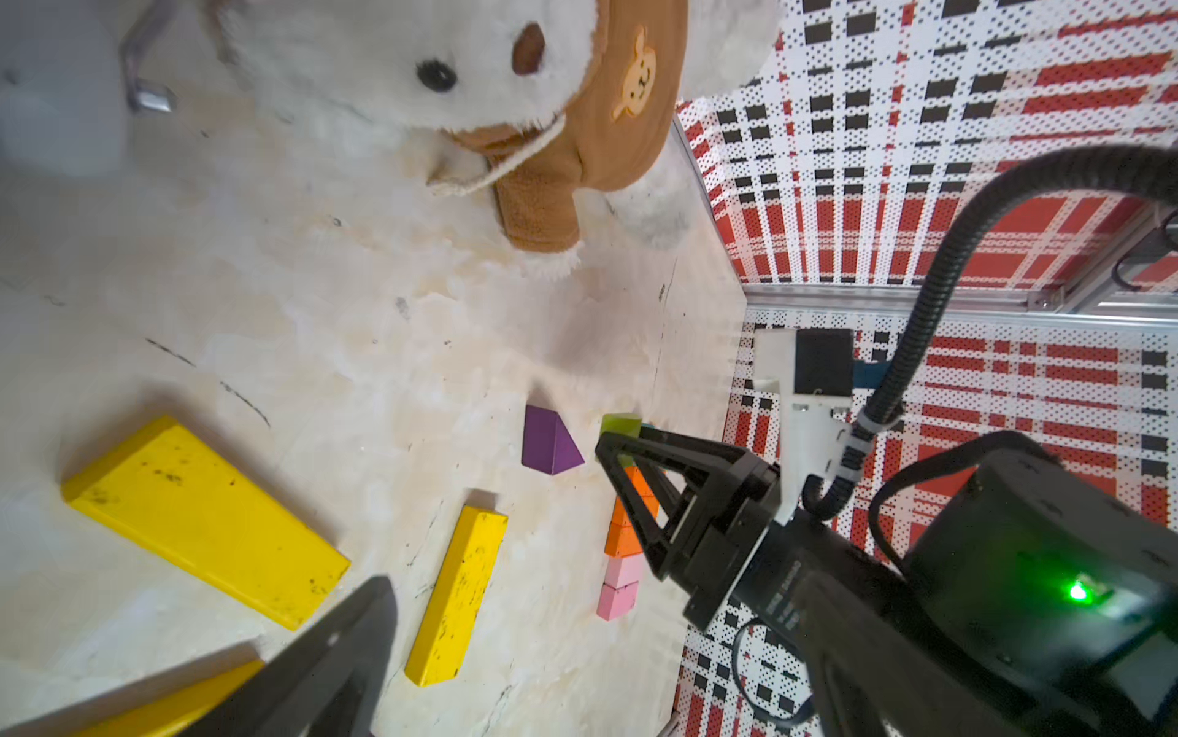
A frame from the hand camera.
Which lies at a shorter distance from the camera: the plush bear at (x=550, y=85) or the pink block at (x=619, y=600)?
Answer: plush bear
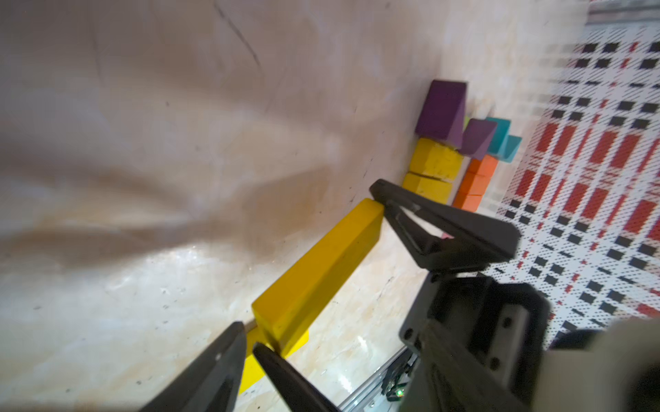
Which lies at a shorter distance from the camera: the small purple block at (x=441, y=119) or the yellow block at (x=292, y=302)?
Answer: yellow block
